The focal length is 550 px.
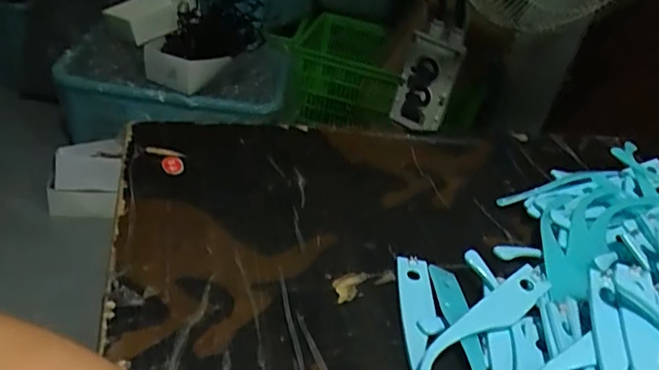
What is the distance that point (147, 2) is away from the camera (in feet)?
4.239

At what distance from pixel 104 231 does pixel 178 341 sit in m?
1.322

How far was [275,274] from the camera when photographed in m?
0.333

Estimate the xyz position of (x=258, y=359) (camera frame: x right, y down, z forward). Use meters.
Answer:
(-0.037, 0.090, 0.284)

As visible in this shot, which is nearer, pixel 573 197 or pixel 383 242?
pixel 383 242

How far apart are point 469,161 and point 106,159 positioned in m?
1.174

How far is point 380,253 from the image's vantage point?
14.49 inches

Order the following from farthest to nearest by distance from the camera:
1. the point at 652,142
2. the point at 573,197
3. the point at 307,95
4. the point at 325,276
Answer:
the point at 307,95 > the point at 652,142 > the point at 573,197 > the point at 325,276

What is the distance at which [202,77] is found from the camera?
1.405 metres

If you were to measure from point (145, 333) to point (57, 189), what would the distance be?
131.2cm

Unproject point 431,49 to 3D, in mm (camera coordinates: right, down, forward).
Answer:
(177, -236, 955)

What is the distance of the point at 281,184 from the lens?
41.0cm

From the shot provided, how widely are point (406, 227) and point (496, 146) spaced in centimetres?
15.6

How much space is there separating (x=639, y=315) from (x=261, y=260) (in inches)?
8.51

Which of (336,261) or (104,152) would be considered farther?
(104,152)

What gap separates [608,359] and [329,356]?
14.3cm

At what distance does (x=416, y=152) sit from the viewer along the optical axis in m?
0.478

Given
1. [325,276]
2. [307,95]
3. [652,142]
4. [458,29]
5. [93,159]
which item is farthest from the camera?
[307,95]

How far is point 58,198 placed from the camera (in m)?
1.452

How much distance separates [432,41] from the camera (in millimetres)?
944

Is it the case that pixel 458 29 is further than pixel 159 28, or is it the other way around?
pixel 159 28

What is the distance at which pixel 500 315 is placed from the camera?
0.322 meters

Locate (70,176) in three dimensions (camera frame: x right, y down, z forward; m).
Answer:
(-0.694, -0.024, 1.431)
